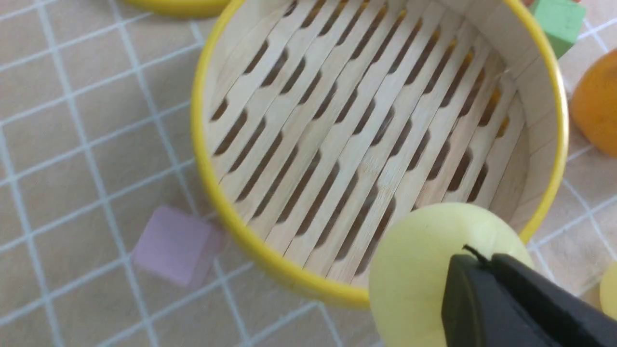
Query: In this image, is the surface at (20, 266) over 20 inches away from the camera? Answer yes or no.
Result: no
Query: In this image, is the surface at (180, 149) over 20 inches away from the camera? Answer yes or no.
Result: no
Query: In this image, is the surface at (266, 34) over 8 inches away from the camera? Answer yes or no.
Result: yes
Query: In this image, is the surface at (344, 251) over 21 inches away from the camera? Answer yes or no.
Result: no
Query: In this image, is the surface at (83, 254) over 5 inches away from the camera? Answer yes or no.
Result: yes
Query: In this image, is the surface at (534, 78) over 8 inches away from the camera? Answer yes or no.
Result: yes
